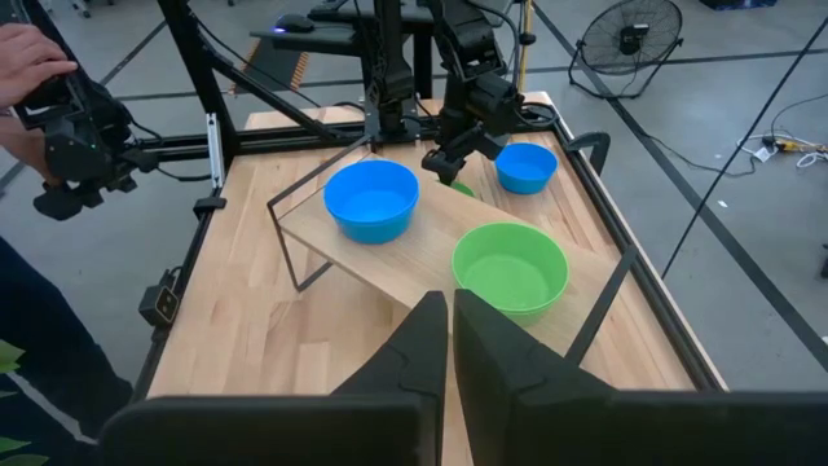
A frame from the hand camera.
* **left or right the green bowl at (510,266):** right
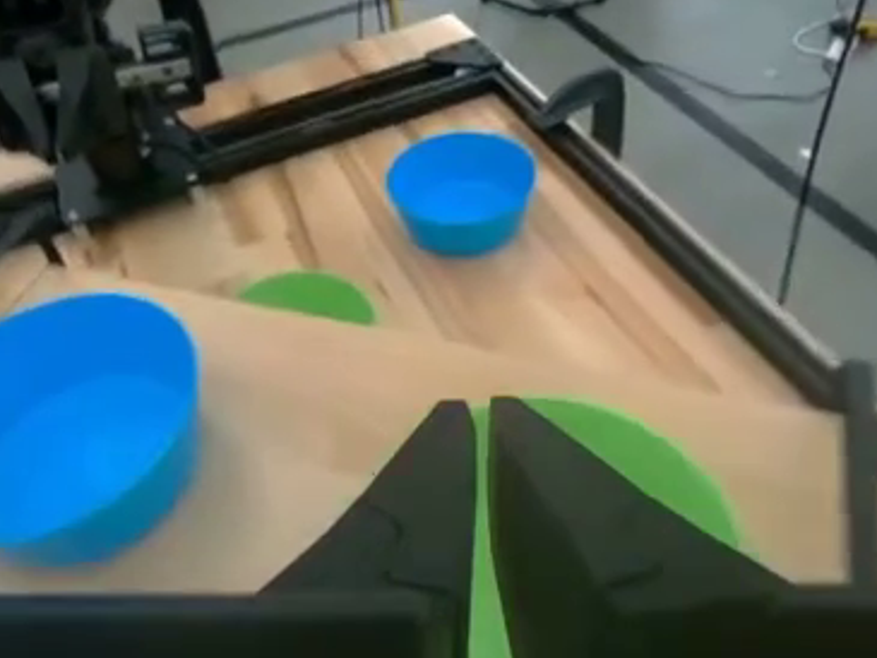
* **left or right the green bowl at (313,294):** left
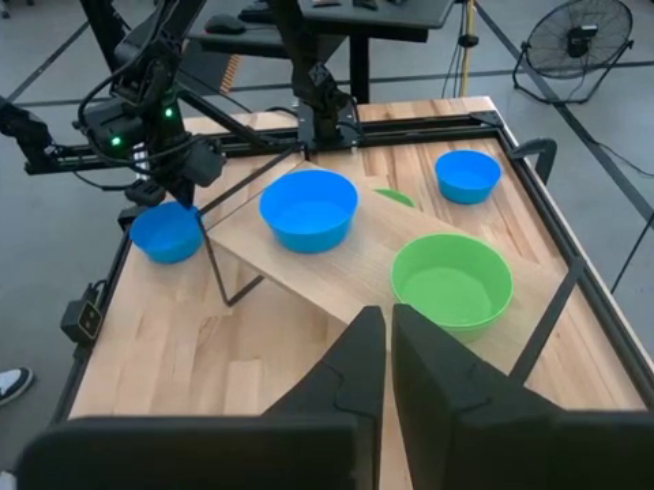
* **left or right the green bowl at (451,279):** right
